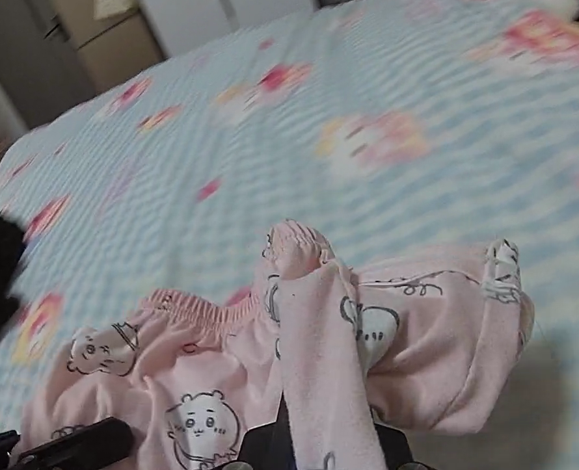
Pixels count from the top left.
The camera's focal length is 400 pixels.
Input: distance camera the spot at pixel (209,218)
In millimetres, please. Tell me briefly.
Output: Around 466 millimeters.
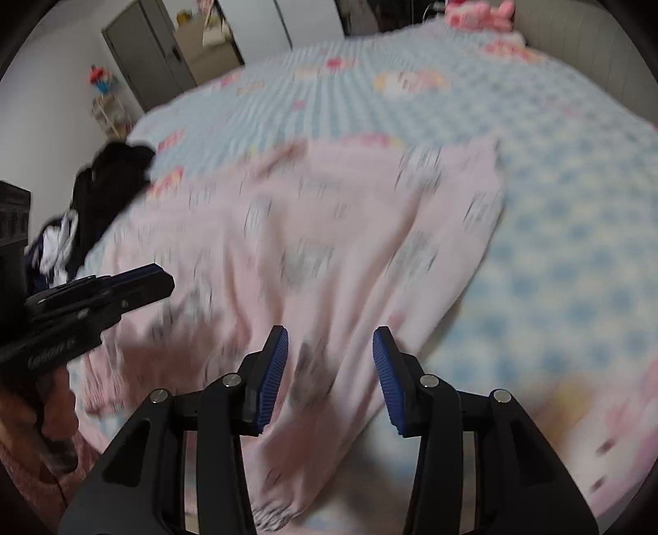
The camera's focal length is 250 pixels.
Input: distance camera the spot at pixel (218,400)
In millimetres, please. Tell me briefly.
Output: Around 65 millimeters.
